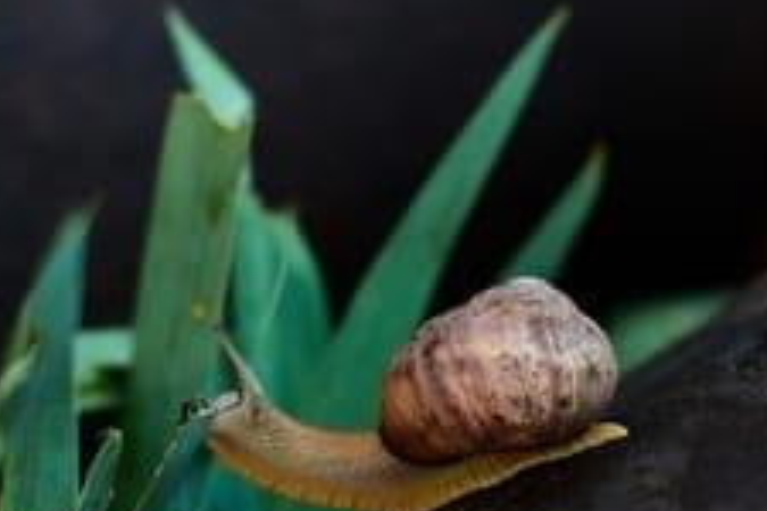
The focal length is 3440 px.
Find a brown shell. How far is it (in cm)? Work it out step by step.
Pixel: (495, 376)
Opposite edges: (380, 417), (608, 338)
Span in pixels = √((608 - 380)² + (417 - 338)²) = 241 px
Physical span ≈ 3.0 cm
Distance from the camera = focal length · physical span / span in pixels = 3440 · 3.0 / 241 = 42.8 cm
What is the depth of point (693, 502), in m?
0.40
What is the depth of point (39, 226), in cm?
55.4
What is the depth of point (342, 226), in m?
0.61
